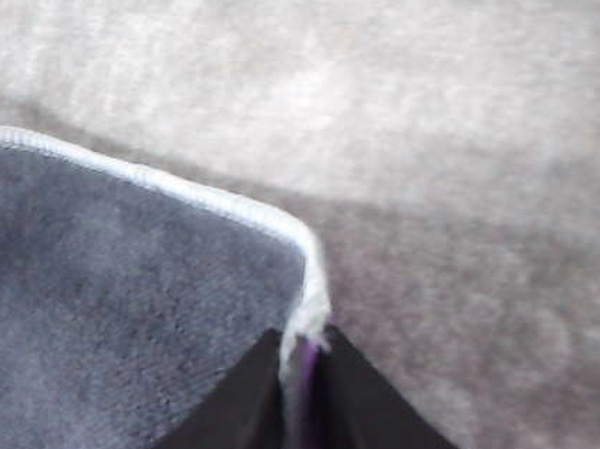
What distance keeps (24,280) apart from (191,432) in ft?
0.46

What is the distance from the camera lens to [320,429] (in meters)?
0.11

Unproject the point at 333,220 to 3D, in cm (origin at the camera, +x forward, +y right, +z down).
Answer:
(14.5, 0.8, -0.1)

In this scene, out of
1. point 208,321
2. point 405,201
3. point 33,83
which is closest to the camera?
point 405,201

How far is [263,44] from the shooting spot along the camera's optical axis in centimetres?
16.5

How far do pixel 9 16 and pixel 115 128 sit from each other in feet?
0.29

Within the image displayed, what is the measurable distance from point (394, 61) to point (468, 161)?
30mm

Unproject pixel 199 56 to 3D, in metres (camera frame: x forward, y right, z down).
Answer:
(0.178, -0.028, -0.047)

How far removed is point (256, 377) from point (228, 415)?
0.01m

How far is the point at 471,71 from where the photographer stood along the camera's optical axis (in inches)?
5.10

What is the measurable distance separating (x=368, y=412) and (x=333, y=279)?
5.3 centimetres

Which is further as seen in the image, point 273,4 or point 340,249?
point 273,4

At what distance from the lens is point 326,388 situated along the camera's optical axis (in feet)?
0.34

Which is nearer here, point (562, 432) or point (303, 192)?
point (562, 432)

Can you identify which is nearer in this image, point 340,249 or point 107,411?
point 340,249

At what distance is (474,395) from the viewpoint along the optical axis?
12.1cm

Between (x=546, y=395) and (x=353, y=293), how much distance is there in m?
0.04

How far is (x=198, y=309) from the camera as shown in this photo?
0.16m

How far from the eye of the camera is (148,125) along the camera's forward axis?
0.614ft

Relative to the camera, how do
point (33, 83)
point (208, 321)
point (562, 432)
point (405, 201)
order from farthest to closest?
point (33, 83), point (208, 321), point (405, 201), point (562, 432)

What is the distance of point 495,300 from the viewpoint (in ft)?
0.40

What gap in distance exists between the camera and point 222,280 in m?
0.16

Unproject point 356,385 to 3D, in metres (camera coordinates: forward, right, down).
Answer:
(0.100, 0.009, 0.025)
